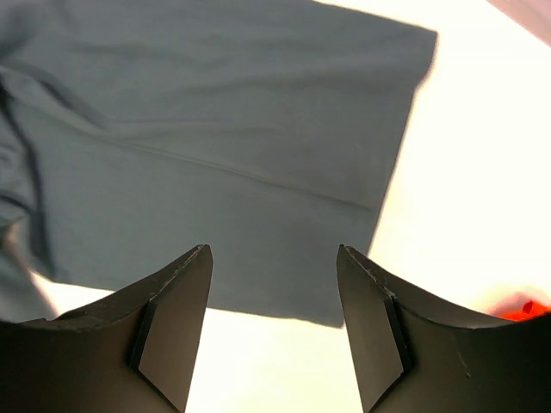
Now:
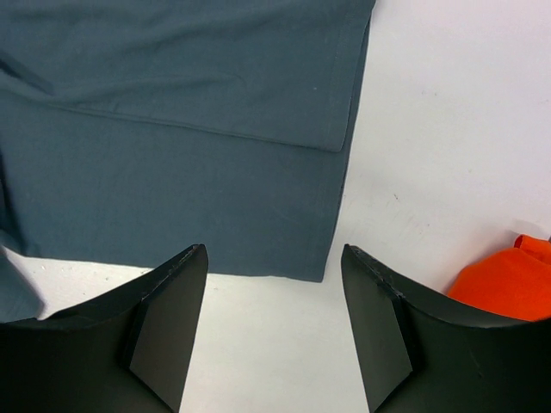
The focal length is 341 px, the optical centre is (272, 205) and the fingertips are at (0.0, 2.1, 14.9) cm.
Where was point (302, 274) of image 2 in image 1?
[324, 319]
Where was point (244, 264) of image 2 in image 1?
[269, 305]
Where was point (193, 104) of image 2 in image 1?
[239, 150]
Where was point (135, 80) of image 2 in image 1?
[187, 122]
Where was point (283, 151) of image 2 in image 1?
[321, 203]
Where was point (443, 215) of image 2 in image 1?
[462, 274]
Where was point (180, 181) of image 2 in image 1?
[217, 222]
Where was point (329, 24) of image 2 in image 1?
[380, 89]
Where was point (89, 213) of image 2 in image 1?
[123, 245]
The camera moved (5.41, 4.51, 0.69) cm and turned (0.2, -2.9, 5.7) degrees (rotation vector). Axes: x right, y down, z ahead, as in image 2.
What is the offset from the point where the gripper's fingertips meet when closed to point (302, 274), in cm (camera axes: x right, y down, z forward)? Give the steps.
In image 1: (324, 319)
Lens distortion: small
Without the rotation = (324, 319) rotated by (-0.2, 2.9, -5.7) degrees = (353, 315)
Parallax in x = 353 - 302 = 51 px
Pixels from centre = 353 - 272 = 81 px
Depth = (focal length * move right - pixels from centre * move ahead) / parallax = (341 * 5.41 - 81 * 0.69) / 51 = (1844.81 - 55.89) / 51 = 1788.92 / 51 = 35.1 cm
Right of the camera = (x - centre x) * depth / focal length = (302 - 272) * 35.1 / 341 = 3.1 cm
Down from the camera = (y - centre y) * depth / focal length = (274 - 205) * 35.1 / 341 = 7.1 cm
From the fingertips = (right, down, depth) - fingertips = (3.1, 7.1, 35.1) - (0.0, 2.1, 14.9) = (3.1, 5.0, 20.2) cm
Is that point where the fingertips would close? no
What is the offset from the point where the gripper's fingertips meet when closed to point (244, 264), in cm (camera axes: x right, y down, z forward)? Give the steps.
In image 1: (269, 305)
Lens distortion: small
Without the rotation = (269, 305) rotated by (-0.2, 2.9, -5.7) degrees = (296, 305)
Parallax in x = 296 - 244 = 52 px
Pixels from centre = 296 - 272 = 24 px
Depth = (focal length * move right - pixels from centre * move ahead) / parallax = (341 * 5.41 - 24 * 0.69) / 52 = (1844.81 - 16.56) / 52 = 1828.25 / 52 = 35.2 cm
Right of the camera = (x - centre x) * depth / focal length = (244 - 272) * 35.2 / 341 = -2.9 cm
Down from the camera = (y - centre y) * depth / focal length = (264 - 205) * 35.2 / 341 = 6.1 cm
From the fingertips = (right, down, depth) - fingertips = (-2.9, 6.1, 35.2) - (0.0, 2.1, 14.9) = (-2.9, 4.0, 20.3) cm
Is that point where the fingertips would close? no
